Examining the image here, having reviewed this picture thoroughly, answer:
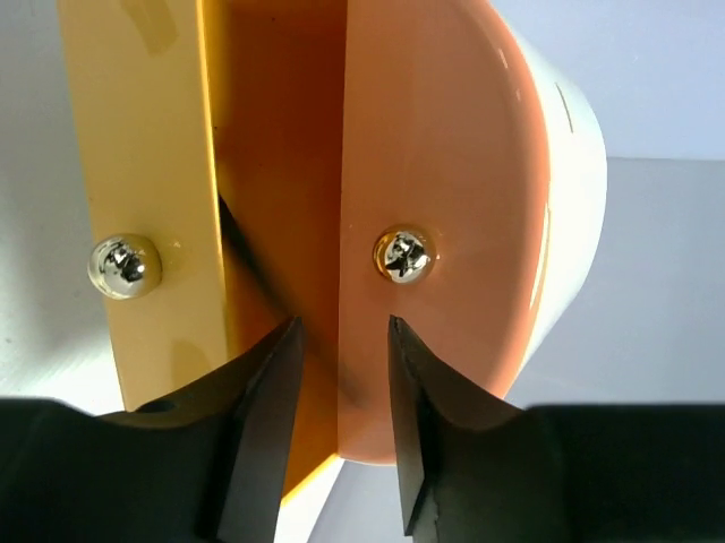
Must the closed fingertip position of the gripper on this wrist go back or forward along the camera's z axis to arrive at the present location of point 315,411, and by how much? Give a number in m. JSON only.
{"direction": "forward", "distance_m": 0.069}

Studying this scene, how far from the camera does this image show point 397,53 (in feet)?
0.51

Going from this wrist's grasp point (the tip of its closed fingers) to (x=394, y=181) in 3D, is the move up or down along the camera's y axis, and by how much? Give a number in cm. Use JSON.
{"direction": "up", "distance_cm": 5.2}

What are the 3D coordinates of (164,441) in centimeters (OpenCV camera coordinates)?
(-2.2, 1.8, 4.9)

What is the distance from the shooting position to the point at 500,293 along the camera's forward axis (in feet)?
0.50

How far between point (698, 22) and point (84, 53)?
61.7 cm

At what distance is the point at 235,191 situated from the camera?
0.22 metres

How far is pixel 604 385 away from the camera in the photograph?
1.682 feet

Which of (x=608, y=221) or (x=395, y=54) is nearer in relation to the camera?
(x=395, y=54)

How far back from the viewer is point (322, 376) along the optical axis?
22.1 cm

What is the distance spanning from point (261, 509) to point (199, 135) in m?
0.10

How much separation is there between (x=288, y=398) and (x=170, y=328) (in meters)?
0.06

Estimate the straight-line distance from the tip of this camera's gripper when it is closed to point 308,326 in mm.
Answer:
78

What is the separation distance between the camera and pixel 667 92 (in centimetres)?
56.6

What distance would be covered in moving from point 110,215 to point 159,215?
0.088 feet

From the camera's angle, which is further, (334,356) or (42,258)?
(42,258)

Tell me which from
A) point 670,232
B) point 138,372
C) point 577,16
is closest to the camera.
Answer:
point 138,372

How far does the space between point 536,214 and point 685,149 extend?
643 mm

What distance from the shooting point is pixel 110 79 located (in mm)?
141

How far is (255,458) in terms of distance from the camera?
88mm

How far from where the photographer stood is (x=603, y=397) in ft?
1.66

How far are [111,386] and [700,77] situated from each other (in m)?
0.70

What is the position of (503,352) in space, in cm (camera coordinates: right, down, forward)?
(5.0, 2.6, 15.6)

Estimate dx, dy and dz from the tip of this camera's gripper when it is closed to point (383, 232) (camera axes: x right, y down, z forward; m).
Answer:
(0.014, -0.033, 0.014)

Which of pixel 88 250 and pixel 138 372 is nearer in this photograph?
pixel 138 372

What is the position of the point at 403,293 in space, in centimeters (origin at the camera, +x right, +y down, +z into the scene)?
(1.6, 0.6, 17.2)

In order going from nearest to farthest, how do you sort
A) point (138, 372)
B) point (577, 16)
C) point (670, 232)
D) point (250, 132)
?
1. point (138, 372)
2. point (250, 132)
3. point (577, 16)
4. point (670, 232)
